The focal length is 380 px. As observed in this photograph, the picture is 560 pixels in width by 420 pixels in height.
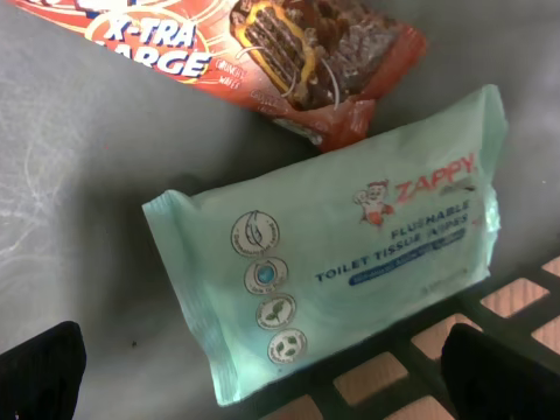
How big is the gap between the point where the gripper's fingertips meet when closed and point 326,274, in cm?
3.9

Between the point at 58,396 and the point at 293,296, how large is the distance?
0.070m

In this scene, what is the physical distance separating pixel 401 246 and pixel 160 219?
0.081 meters

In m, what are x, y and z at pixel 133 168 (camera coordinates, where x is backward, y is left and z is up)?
(-0.117, 0.046, 0.013)

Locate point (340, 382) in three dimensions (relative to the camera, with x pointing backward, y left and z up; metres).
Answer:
(-0.142, -0.022, -0.064)

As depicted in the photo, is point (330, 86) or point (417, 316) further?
point (417, 316)

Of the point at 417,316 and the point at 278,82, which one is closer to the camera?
the point at 278,82

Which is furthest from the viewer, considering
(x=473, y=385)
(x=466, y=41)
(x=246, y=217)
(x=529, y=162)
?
(x=529, y=162)

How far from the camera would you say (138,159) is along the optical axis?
116mm

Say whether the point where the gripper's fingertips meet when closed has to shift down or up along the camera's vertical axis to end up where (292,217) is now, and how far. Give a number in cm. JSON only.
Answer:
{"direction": "up", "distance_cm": 3.2}

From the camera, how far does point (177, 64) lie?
0.349ft

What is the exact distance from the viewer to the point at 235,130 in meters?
0.125

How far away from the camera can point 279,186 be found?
116 millimetres

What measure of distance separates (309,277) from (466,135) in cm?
7.2

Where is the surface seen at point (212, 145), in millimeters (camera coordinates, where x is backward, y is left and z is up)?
(-124, 22, 21)

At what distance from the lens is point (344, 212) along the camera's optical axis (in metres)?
0.121

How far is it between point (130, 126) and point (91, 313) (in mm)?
62

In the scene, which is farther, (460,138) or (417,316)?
(417,316)

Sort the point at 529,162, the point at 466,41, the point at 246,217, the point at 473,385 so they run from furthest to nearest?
the point at 529,162, the point at 466,41, the point at 246,217, the point at 473,385

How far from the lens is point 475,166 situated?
13.4 cm

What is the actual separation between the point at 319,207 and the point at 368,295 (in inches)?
1.60

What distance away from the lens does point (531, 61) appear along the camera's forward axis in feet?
0.538

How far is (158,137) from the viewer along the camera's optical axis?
0.117 metres

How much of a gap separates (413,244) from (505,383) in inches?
2.48

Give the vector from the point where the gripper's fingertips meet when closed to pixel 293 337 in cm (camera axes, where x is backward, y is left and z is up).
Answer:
(-3.6, -1.1, -1.0)

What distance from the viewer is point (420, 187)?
0.126 metres

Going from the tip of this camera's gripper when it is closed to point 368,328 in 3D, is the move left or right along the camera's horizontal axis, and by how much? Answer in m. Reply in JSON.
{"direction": "right", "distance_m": 0.039}
